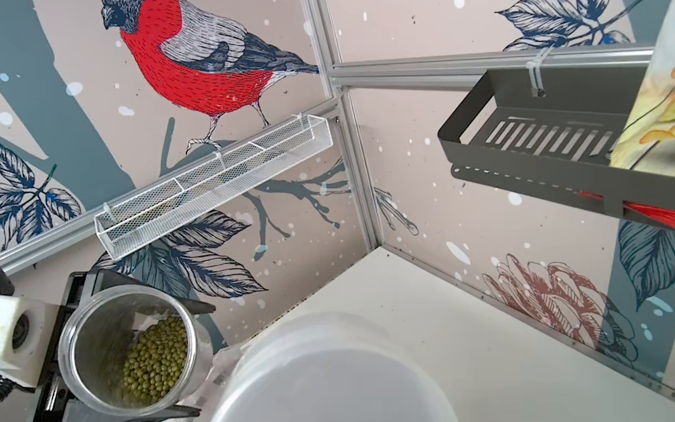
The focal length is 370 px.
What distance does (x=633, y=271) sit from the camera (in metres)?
0.521

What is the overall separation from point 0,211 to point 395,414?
750 mm

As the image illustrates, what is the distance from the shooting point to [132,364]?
0.247m

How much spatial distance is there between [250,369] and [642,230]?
0.584 meters

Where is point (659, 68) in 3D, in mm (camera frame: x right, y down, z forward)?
(284, -115, 346)

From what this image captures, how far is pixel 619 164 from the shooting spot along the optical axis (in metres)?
0.336

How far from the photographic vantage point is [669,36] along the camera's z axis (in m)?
0.341

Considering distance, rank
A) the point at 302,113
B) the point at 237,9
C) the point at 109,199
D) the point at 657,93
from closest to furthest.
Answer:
the point at 657,93 < the point at 109,199 < the point at 237,9 < the point at 302,113

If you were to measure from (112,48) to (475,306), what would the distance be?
775mm

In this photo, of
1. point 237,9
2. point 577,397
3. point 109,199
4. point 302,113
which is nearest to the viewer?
point 577,397

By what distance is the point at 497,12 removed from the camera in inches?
20.96

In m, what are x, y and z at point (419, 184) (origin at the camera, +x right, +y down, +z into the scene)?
(0.174, -0.050, 0.809)

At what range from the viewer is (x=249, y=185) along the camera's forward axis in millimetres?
703

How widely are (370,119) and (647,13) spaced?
0.500 m

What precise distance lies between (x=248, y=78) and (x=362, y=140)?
11.41 inches

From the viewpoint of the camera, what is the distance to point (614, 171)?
0.321m

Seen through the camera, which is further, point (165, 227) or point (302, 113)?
point (302, 113)

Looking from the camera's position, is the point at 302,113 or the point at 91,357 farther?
the point at 302,113

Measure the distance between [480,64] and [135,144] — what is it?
582 mm

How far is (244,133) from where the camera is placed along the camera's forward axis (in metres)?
0.780

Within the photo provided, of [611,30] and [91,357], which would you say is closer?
[91,357]

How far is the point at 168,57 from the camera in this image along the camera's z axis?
0.675 meters

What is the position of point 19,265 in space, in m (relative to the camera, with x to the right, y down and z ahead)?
(-0.518, 0.083, 0.587)
